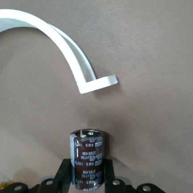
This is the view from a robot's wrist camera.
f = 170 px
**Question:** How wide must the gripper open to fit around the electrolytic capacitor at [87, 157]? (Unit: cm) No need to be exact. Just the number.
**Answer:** 3

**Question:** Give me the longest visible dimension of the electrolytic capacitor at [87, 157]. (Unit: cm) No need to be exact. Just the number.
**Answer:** 5

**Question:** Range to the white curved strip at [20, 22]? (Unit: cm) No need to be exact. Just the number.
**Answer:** 15

